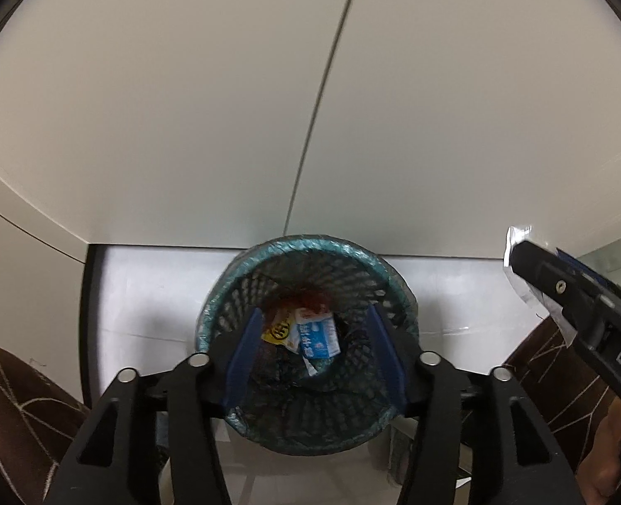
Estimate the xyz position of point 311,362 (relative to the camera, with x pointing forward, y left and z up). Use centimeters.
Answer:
(48.4, -0.1, -22.3)

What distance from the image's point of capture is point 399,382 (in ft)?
0.234

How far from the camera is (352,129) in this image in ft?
0.577

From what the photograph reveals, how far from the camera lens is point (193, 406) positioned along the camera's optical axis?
0.057 metres

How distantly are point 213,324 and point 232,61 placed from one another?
0.871 feet

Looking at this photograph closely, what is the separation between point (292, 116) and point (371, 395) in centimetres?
36.5

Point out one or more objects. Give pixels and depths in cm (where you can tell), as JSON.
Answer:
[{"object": "blue-and-white wrapper", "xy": [318, 337], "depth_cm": 47.7}, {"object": "floor", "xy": [150, 277], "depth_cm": 50.2}, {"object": "yellow wrapper", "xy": [279, 331], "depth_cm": 48.4}, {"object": "black mesh trash basket", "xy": [232, 306]}]

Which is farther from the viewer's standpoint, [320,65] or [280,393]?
[280,393]

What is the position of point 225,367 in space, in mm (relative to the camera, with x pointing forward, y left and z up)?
(78, 29, -39)

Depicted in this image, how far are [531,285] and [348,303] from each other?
0.350m

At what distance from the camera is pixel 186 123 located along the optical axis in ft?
0.527

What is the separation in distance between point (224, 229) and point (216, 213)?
2.20 inches

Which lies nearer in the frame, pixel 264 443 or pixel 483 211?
pixel 264 443

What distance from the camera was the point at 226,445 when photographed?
0.442 m

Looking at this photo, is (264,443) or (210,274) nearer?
(264,443)

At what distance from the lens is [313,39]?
4.06 inches

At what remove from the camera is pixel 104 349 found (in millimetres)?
428

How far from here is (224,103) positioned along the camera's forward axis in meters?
0.147
